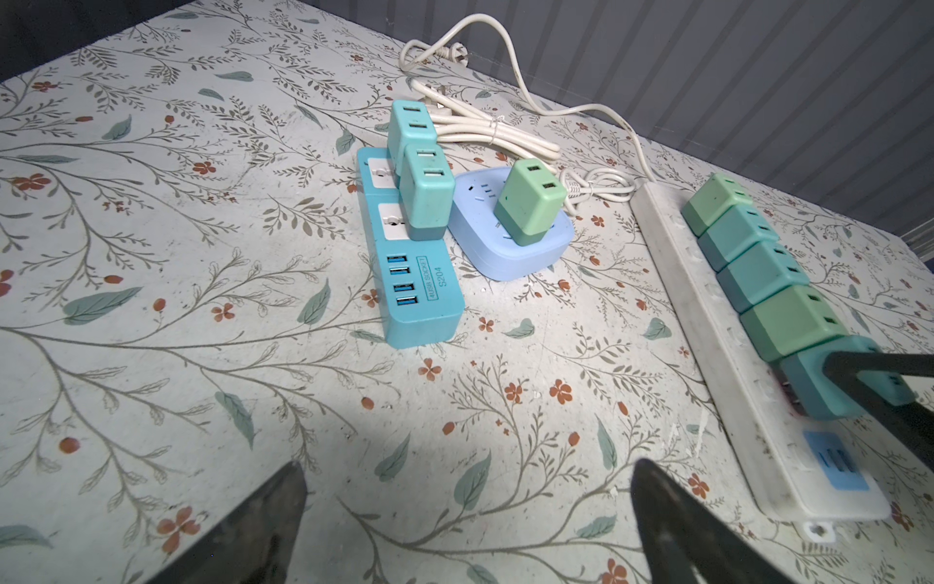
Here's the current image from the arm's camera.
A curtain drawn across the picture starting from the right side would cover which first, the pale blue socket block at [741, 228] or the plug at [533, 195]?
A. the pale blue socket block
B. the plug

A

Which direction word would mislead someone about where the light-blue cube socket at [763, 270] is relative to the plug, right or left?
A. right
B. left

B

Suppose the lens faces south horizontally: is the pale blue socket block at [741, 228] more to the west or east of the image centre?
A. west
B. east

A

A crop window starts centred on the image; to move it farther from the light-blue cube socket, should it slide left or right?
A. left
B. right

A

